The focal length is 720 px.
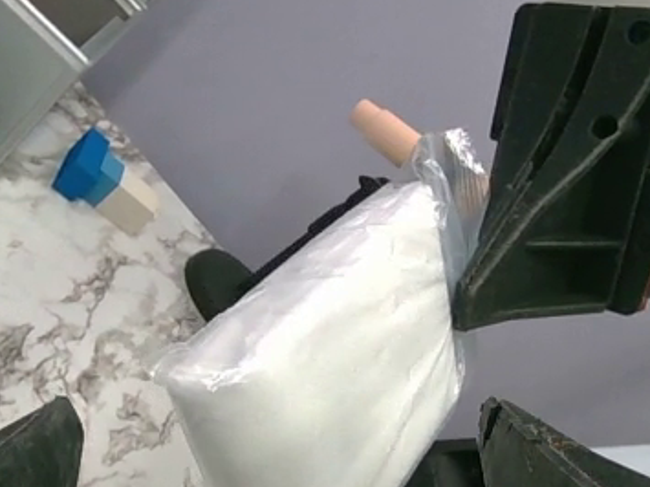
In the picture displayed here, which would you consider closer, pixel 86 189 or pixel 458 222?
pixel 458 222

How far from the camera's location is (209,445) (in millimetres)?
134

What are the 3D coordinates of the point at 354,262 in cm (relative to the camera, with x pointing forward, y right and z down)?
(17.0, 0.7, 0.5)

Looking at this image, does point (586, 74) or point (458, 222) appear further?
point (586, 74)

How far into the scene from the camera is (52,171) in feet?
1.877

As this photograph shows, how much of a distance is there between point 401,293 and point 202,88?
606mm

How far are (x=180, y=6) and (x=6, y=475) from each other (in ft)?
2.219

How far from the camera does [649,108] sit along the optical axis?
0.803ft

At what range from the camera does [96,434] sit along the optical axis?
0.432 m

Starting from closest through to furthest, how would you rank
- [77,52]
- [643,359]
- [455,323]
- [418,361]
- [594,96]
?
[418,361] < [455,323] < [594,96] < [77,52] < [643,359]

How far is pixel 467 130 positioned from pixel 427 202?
0.544 meters

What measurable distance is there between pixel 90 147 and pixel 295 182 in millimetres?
239

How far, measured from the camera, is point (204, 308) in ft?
2.039

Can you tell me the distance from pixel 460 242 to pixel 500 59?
1.741 feet

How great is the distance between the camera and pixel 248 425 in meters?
0.135

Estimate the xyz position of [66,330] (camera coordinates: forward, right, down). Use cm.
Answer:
(47.2, -17.3, 5.8)

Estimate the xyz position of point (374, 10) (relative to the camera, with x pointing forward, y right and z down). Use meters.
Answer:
(0.698, 0.046, -0.215)

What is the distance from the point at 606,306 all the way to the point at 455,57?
0.485 meters

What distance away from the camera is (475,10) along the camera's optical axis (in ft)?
2.248

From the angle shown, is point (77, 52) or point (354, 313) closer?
point (354, 313)

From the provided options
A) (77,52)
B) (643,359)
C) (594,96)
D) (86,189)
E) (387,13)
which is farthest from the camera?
(643,359)

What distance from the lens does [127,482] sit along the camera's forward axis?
0.429 metres

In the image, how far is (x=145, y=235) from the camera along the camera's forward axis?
2.063 feet
